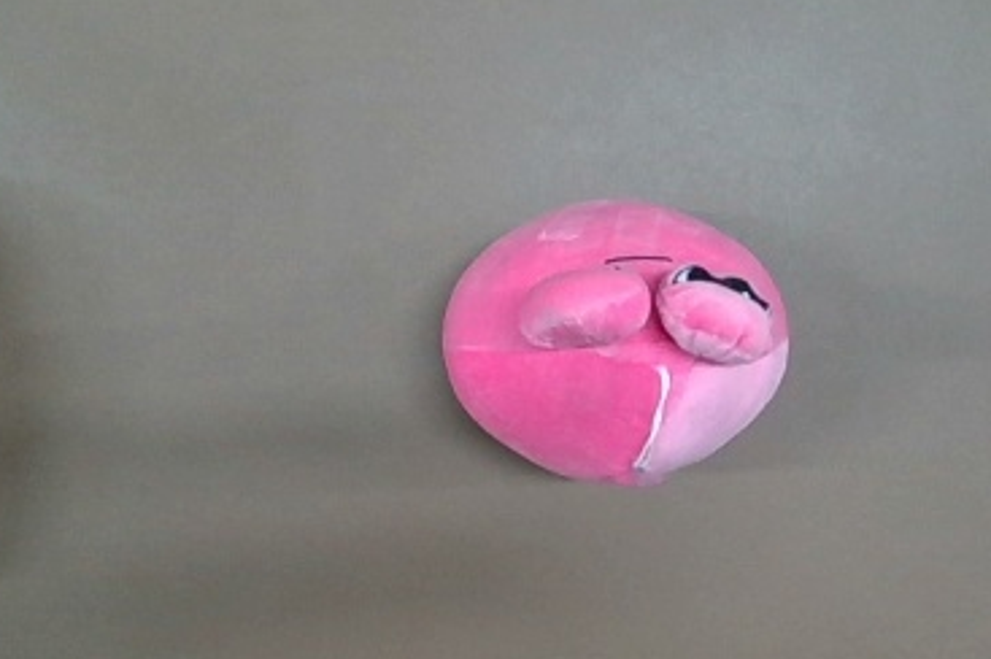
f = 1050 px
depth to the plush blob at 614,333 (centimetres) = 47
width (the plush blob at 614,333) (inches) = 6
